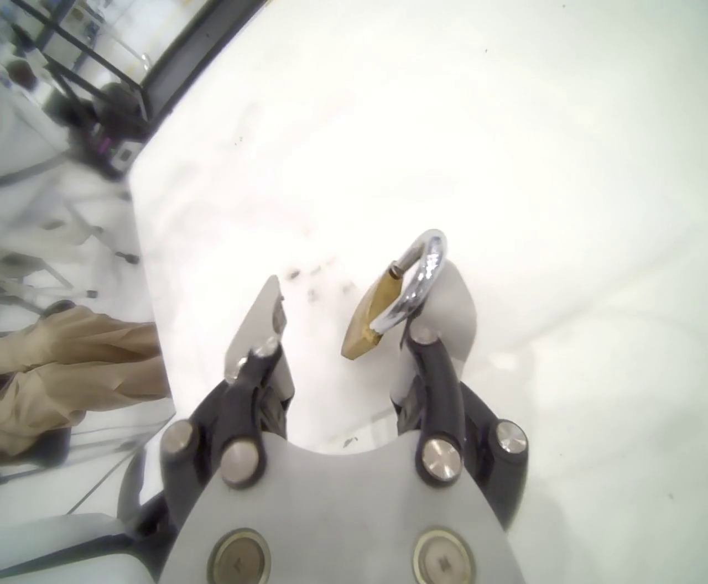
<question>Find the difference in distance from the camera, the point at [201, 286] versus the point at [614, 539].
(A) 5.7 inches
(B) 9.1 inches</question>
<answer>A</answer>
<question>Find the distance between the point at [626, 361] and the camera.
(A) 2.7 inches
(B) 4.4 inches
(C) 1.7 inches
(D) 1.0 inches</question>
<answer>B</answer>
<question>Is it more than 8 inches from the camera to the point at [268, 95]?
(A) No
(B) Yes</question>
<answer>B</answer>
